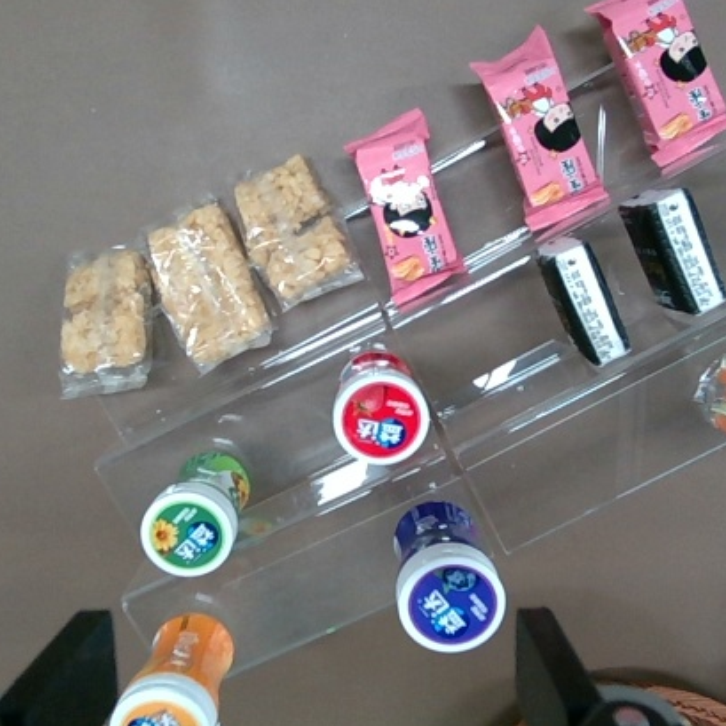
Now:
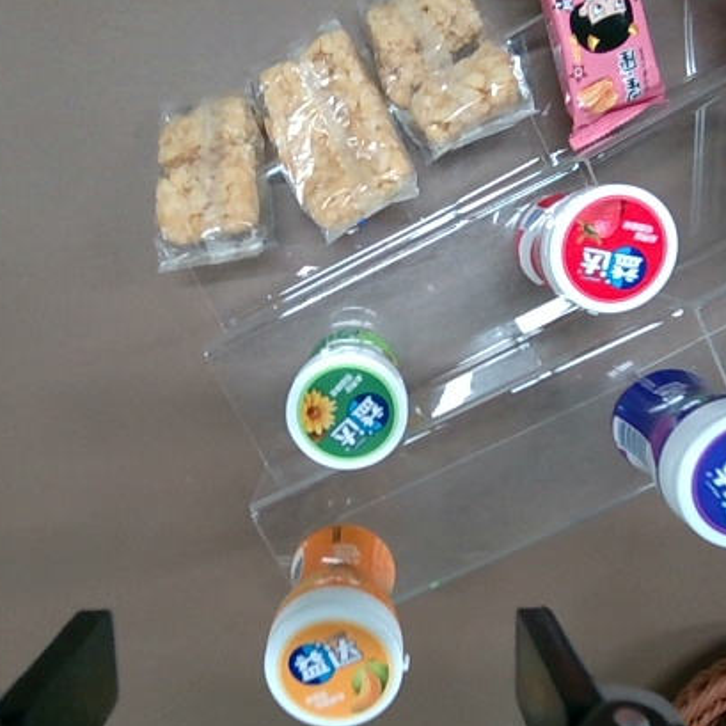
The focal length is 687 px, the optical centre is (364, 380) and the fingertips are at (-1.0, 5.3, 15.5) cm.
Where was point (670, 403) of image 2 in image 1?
[419, 537]
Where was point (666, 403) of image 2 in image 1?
[418, 536]
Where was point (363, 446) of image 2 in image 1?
[199, 560]
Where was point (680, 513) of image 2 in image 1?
[403, 626]
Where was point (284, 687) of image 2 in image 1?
out of view
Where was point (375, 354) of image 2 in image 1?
[208, 490]
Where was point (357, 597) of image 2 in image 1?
[178, 681]
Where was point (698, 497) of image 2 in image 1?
[413, 617]
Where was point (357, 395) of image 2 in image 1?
[193, 523]
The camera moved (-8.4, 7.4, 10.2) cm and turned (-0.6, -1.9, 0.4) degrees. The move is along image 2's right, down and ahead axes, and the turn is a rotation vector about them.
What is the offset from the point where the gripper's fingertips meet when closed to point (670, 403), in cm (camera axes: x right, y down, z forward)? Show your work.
Same point in image 1: (419, 537)
Lens distortion: small
Corrected for the turn = (419, 537) rotated by (0.6, 1.9, -0.4) degrees = (443, 529)
Disparity in x = 443 − 670 = -227 px
Pixels from centre = 443 − 364 = 79 px
Depth = (focal length × move right − pixels from centre × move ahead) / disparity = (687 × (-8.4) − 79 × 10.2) / (-227) = (-5770.8 − 805.8) / (-227) = -6576.6 / (-227) = 29.0 cm
Right of the camera = (x − centre x) × depth / focal length = (670 − 364) × 29.0 / 687 = 12.9 cm
Down from the camera = (y − centre y) × depth / focal length = (403 − 380) × 29.0 / 687 = 1.0 cm
Offset = (right, down, depth) − fingertips = (12.9, 1.0, 29.0) − (-1.0, 5.3, 15.5) = (13.9, -4.3, 13.5) cm
Between the fingers? no
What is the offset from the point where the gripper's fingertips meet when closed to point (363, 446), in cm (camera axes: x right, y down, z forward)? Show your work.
Same point in image 1: (199, 560)
Lens distortion: small
Corrected for the turn = (199, 560) rotated by (0.6, 1.9, -0.4) degrees = (225, 552)
Disparity in x = 225 − 363 = -138 px
Pixels from centre = 225 − 364 = -139 px
Depth = (focal length × move right − pixels from centre × move ahead) / disparity = (687 × (-8.4) − (-139) × 10.2) / (-138) = (-5770.8 − (-1417.8)) / (-138) = -4353 / (-138) = 31.5 cm
Right of the camera = (x − centre x) × depth / focal length = (363 − 364) × 31.5 / 687 = 0.0 cm
Down from the camera = (y − centre y) × depth / focal length = (446 − 380) × 31.5 / 687 = 3.0 cm
Offset = (right, down, depth) − fingertips = (0.0, 3.0, 31.5) − (-1.0, 5.3, 15.5) = (1.0, -2.3, 16.0) cm
Between the fingers? no
